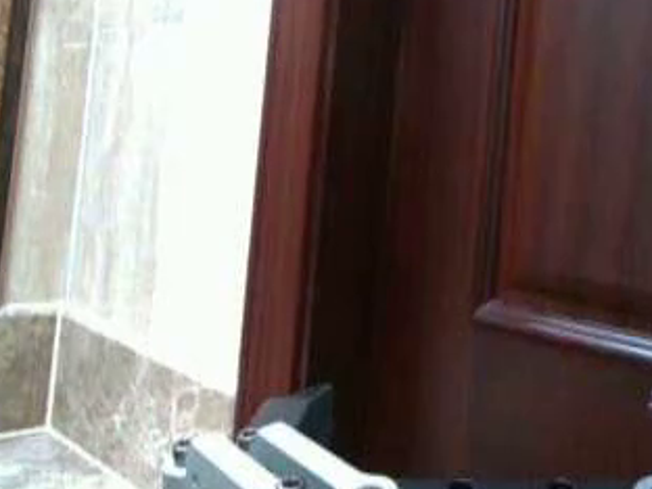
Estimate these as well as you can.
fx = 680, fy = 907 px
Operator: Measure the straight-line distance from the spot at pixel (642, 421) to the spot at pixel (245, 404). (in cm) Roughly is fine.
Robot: About 37 cm.
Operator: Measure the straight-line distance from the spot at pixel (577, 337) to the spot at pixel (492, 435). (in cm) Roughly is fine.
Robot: About 11 cm.
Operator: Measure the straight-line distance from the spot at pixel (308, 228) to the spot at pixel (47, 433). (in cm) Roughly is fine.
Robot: About 47 cm.
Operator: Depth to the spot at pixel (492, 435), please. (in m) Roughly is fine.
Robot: Its depth is about 0.63 m.
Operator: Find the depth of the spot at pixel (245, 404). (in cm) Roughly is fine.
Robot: 70 cm.
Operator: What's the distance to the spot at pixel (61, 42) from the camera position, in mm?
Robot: 955 mm.
